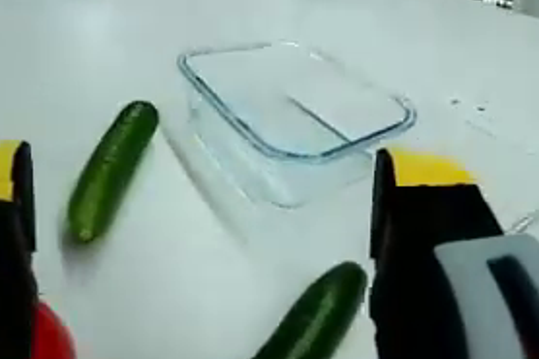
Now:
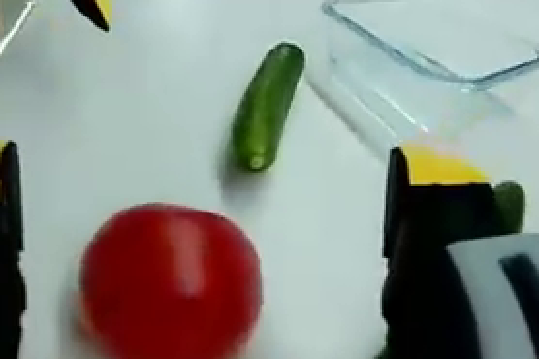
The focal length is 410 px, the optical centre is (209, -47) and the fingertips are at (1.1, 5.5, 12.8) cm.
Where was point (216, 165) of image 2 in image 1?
[59, 229]
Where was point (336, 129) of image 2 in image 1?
[184, 192]
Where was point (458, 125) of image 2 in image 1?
[320, 193]
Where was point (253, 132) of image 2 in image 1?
[84, 205]
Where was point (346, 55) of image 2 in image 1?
[203, 111]
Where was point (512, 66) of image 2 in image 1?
[371, 134]
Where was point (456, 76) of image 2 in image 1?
[300, 152]
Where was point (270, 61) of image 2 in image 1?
[119, 123]
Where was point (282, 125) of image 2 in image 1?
[124, 190]
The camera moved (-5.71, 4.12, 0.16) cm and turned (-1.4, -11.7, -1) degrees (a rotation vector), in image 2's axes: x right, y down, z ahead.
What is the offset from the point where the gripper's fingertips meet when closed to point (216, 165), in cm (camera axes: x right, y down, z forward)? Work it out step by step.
In image 1: (59, 229)
Lens distortion: too large to triangulate
Estimated depth ≈ 22.2 cm
Right of the camera ≈ 0.4 cm
Down from the camera ≈ 12.7 cm
Offset = (right, down, depth) - fingertips = (0.4, 12.7, 22.2) - (1.1, 5.5, 12.8) = (-0.7, 7.2, 9.4) cm
Between the fingers? no
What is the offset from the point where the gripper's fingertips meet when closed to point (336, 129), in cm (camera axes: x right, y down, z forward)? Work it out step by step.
In image 1: (184, 192)
Lens distortion: too large to triangulate
Estimated depth ≈ 26.3 cm
Right of the camera ≈ 9.0 cm
Down from the camera ≈ 12.5 cm
Offset = (right, down, depth) - fingertips = (9.0, 12.5, 26.3) - (1.1, 5.5, 12.8) = (7.9, 7.0, 13.5) cm
Between the fingers? no
